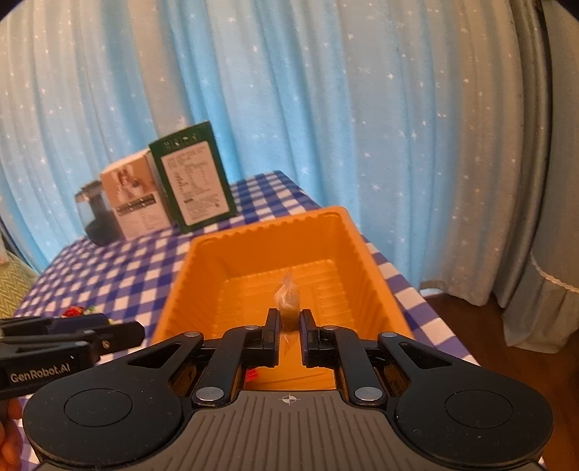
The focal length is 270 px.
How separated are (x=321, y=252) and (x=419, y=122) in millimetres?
652

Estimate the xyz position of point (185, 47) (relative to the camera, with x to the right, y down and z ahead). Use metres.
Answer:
(-0.308, -0.609, 0.600)

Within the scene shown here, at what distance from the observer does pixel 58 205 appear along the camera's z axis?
850 millimetres

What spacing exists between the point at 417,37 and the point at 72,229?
1502mm

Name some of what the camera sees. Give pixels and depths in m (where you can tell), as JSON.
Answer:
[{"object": "tray", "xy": [253, 250], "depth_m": 0.364}, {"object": "clear wrapper", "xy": [288, 308]}]

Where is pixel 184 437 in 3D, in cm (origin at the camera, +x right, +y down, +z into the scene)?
(-2.0, 3.6, 4.1)

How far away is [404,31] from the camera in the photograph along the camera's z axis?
0.548m

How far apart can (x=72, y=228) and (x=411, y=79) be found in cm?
142.1

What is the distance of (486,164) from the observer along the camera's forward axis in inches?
29.78

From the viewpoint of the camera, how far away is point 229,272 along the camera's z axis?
37.4 centimetres

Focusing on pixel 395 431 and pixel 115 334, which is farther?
pixel 115 334

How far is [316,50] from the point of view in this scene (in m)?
0.612

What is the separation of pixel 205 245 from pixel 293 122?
22.52 inches

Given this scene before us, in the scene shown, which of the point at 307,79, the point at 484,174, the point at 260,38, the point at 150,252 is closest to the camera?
the point at 150,252

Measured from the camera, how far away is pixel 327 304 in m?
0.305

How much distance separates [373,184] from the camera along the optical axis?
828mm

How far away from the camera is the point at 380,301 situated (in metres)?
0.207

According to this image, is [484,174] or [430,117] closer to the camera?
[430,117]
